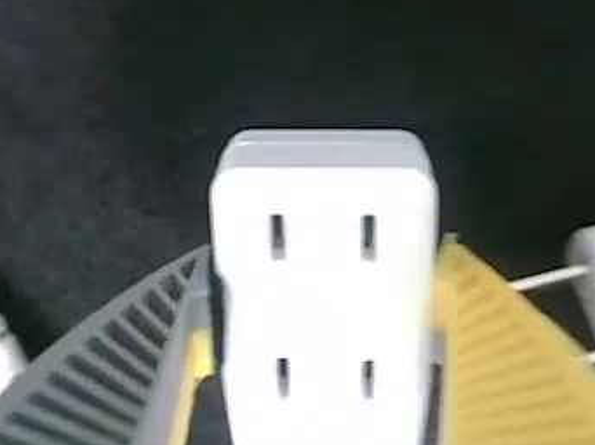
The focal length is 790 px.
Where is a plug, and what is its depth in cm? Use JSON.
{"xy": [322, 216], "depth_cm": 10.3}
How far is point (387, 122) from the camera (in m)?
0.120
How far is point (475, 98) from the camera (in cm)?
11.8
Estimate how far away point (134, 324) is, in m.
0.104
